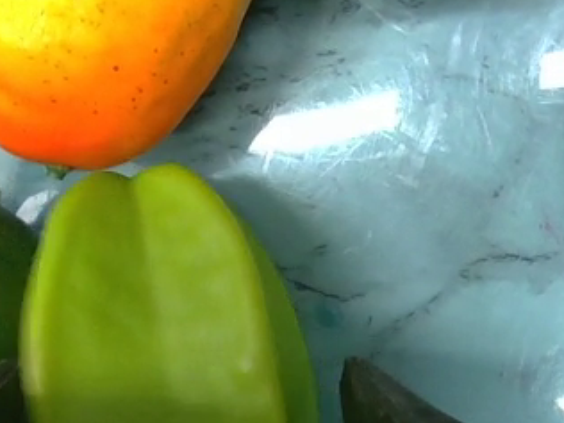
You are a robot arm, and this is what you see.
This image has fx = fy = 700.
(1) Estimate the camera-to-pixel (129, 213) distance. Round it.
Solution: 5 in
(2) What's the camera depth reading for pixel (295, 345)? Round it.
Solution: 5 in
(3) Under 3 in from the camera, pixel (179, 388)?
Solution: no
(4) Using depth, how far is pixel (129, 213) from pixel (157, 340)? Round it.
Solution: 1 in
